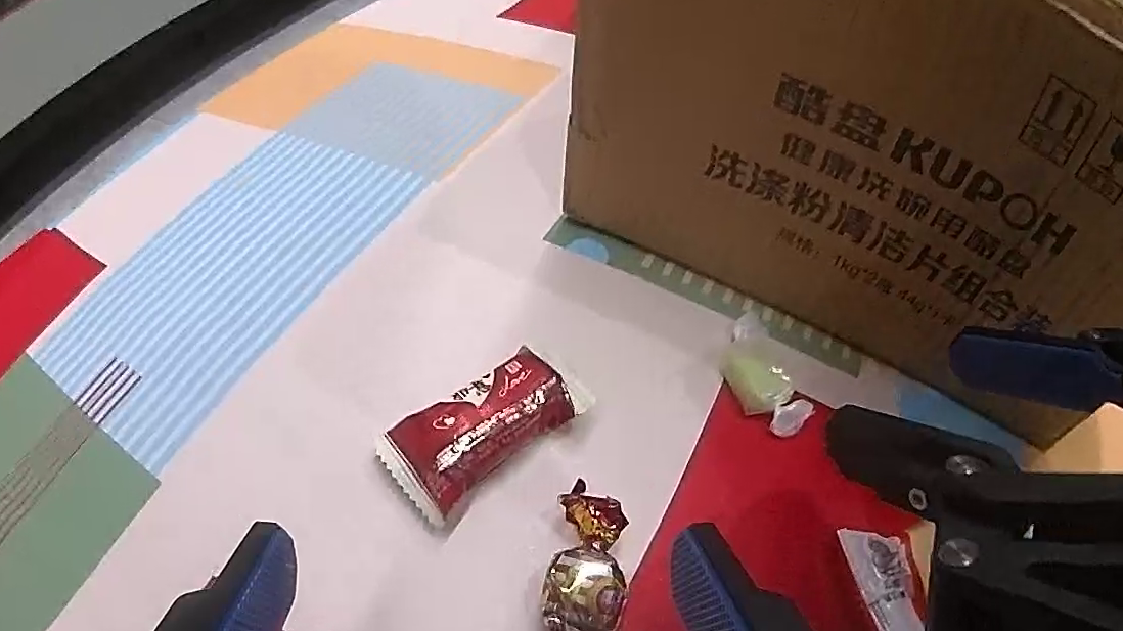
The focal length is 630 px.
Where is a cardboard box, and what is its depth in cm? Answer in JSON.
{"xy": [845, 98], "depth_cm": 14.4}
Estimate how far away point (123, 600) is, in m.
0.16
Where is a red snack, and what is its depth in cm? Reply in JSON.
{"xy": [441, 449], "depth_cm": 17.4}
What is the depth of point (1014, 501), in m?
0.08
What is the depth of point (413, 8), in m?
0.39
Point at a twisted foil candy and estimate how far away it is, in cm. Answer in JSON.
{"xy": [583, 588], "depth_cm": 14.9}
